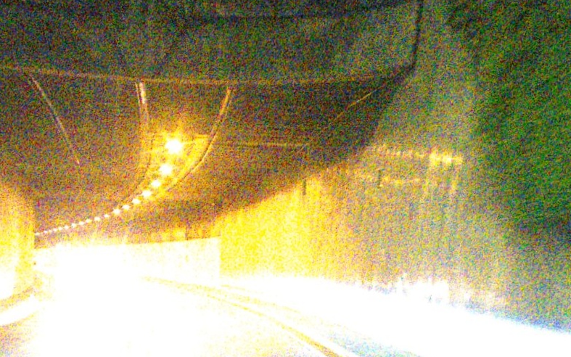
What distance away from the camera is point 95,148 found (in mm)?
36331

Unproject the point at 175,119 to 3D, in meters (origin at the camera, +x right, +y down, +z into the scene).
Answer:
(-2.77, -1.41, 29.52)

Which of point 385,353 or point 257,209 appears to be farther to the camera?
point 257,209

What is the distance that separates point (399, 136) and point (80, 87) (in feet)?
24.6

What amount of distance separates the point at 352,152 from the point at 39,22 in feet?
26.9

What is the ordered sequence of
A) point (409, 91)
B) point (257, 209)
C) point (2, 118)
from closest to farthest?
point (409, 91) < point (2, 118) < point (257, 209)

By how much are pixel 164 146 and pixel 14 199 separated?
931 cm

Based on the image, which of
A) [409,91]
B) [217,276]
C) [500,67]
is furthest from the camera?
[217,276]

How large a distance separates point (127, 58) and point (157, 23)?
94 cm

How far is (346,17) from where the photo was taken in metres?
21.6

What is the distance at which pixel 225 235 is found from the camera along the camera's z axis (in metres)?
58.8

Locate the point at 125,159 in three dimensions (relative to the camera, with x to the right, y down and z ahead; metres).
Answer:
(-5.32, -0.60, 38.99)

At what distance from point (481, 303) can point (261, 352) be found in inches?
291

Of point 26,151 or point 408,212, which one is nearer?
point 408,212

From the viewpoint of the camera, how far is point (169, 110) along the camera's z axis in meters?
28.0

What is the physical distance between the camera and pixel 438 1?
61.7 feet

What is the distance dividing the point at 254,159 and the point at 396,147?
1732cm

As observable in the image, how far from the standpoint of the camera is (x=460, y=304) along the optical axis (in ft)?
52.5

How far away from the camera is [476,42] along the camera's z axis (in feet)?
48.3

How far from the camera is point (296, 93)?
79.6 ft

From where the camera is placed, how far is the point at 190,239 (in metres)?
74.7

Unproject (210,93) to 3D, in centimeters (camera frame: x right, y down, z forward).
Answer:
(-161, -173, 2520)

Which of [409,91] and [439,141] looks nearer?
[439,141]
